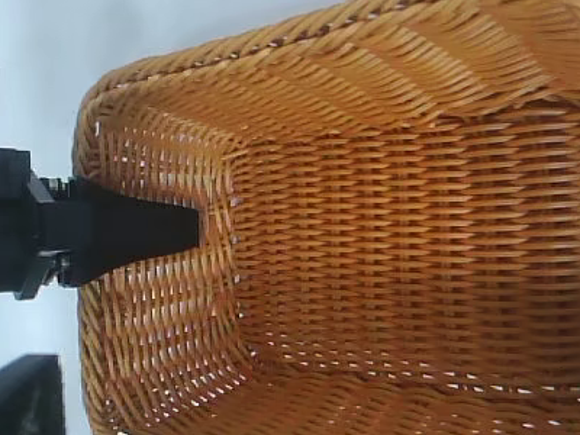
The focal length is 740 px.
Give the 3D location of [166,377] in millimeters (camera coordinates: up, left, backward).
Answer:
(-82, 63, -388)

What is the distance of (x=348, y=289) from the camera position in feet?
1.20

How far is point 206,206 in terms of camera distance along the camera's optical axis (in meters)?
0.41

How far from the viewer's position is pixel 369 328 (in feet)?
1.17

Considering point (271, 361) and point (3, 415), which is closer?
point (3, 415)

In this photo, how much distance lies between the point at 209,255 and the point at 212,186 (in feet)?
0.13

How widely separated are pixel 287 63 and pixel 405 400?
16.0 centimetres

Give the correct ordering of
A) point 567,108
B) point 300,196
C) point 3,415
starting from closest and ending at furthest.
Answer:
point 3,415 < point 567,108 < point 300,196

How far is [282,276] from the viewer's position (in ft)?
1.30

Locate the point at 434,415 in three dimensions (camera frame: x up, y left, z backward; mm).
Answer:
(-84, -61, -312)

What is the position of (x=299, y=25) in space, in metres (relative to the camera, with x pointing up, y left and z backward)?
(0.067, -0.003, -0.260)

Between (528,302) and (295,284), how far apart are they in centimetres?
13.1

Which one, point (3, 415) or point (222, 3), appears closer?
point (3, 415)

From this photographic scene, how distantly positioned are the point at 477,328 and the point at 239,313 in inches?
5.89

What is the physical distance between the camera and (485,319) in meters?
0.31

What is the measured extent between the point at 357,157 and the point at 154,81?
0.326ft

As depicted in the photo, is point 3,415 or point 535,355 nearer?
point 3,415

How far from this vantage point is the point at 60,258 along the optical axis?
13.14 inches

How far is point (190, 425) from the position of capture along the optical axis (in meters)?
0.36

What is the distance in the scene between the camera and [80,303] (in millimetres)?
380

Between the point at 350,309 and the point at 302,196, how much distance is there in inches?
2.46

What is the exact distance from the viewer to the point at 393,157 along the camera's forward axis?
13.62 inches

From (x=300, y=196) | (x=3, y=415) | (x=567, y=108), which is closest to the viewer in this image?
(x=3, y=415)
